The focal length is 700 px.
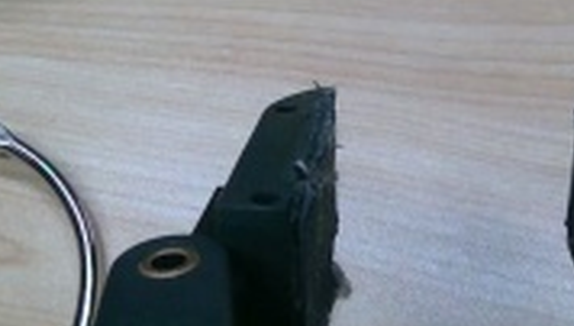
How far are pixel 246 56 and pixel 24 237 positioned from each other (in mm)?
61

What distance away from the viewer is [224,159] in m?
0.154

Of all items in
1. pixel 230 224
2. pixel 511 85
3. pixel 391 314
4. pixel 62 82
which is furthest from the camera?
pixel 62 82

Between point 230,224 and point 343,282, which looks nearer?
point 230,224

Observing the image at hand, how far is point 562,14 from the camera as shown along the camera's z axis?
6.40 inches

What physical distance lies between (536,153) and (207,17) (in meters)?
0.087

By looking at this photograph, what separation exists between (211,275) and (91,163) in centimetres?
9.7

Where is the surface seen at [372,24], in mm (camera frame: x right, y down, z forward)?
(21, -34, 170)

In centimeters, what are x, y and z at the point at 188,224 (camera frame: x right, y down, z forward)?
(-1.9, 1.2, 14.8)

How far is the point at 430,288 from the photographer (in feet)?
0.430

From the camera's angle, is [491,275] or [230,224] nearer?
[230,224]

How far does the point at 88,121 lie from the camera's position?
16.6cm

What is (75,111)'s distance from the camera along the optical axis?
6.61 inches

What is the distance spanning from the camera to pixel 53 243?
0.150 m

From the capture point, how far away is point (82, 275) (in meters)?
0.143

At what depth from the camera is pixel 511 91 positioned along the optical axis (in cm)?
15.3

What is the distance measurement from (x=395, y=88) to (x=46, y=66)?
0.274ft

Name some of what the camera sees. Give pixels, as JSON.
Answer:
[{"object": "large metal ring", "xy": [30, 179]}]
